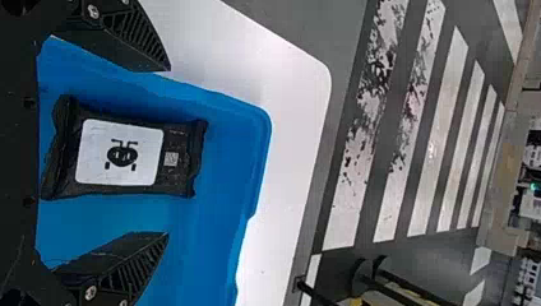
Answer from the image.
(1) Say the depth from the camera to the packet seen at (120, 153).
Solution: That's 0.8 feet.
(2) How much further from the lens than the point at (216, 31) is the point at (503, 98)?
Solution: 14.6 feet.
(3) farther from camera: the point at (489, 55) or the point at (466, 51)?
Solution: The point at (489, 55).
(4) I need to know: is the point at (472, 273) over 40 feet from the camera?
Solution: No.
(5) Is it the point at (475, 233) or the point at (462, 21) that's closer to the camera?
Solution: The point at (462, 21) is in front.
